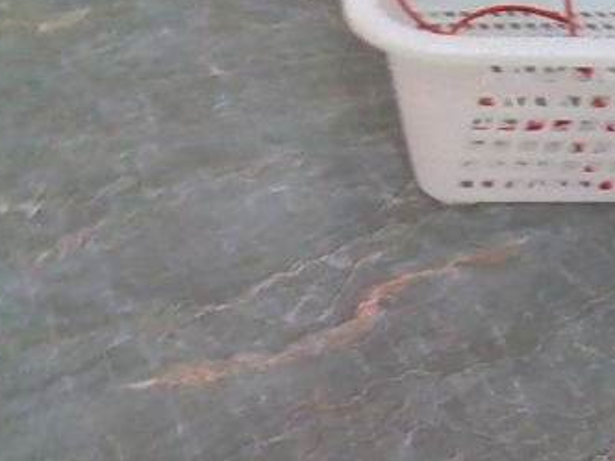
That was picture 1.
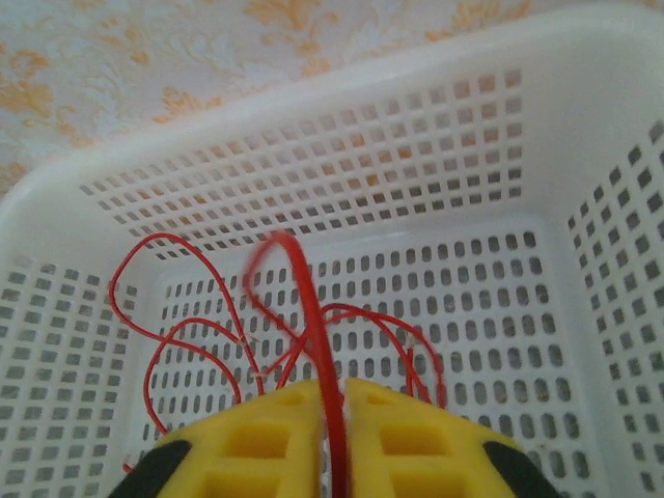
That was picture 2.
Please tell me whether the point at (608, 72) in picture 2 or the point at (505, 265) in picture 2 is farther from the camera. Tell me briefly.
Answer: the point at (505, 265) in picture 2
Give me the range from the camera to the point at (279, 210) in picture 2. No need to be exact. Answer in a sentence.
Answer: I'd say 253 millimetres.
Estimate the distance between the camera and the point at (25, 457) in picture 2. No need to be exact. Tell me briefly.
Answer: About 216 millimetres from the camera.
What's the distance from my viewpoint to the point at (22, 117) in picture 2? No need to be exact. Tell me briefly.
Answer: 210 millimetres from the camera.
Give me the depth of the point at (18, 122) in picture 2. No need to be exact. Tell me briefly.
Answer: About 213 millimetres.
